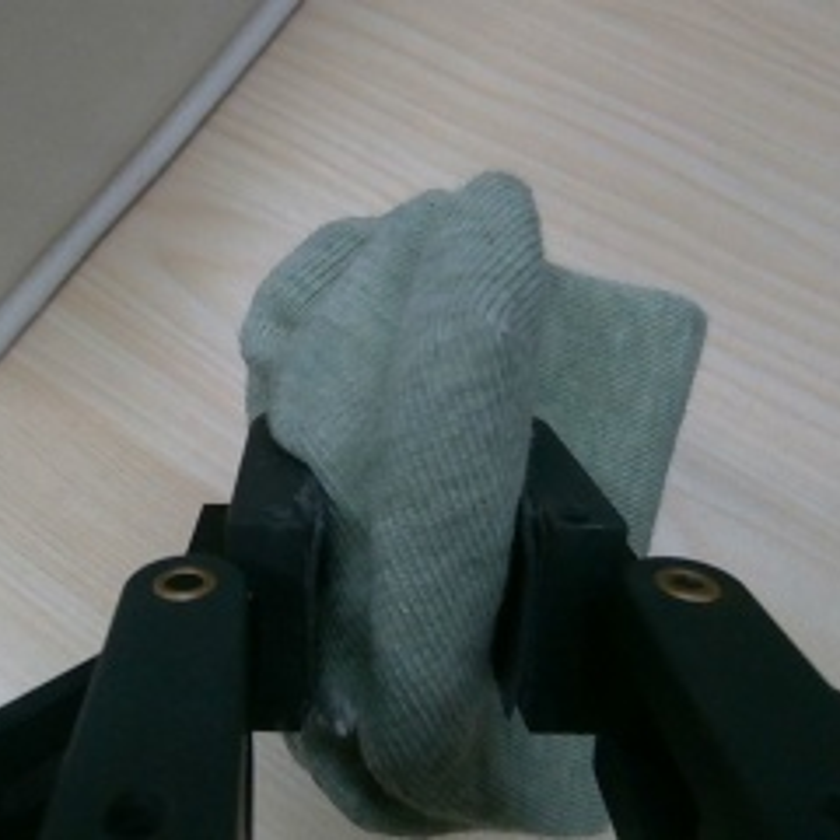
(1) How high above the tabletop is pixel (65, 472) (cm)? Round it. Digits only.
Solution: 0
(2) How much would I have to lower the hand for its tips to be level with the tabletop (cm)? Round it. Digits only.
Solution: 10
